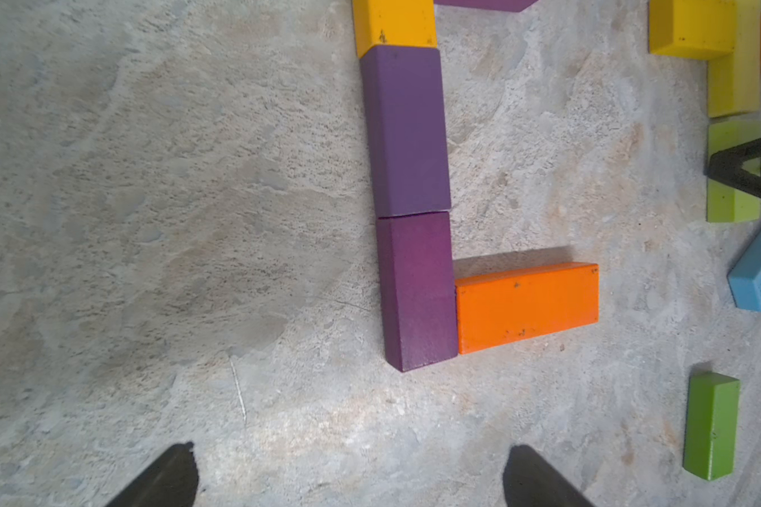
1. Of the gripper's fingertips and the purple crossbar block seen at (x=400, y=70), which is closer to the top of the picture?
the purple crossbar block seen at (x=400, y=70)
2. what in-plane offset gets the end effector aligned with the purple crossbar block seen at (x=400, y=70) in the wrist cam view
right: 0.7 in; up: 3.1 in
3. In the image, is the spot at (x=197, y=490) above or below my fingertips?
below
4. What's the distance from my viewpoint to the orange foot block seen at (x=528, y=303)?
around 6.8 in
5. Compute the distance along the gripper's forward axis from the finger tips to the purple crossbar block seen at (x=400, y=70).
around 3.6 in
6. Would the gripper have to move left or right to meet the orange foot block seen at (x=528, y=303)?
right
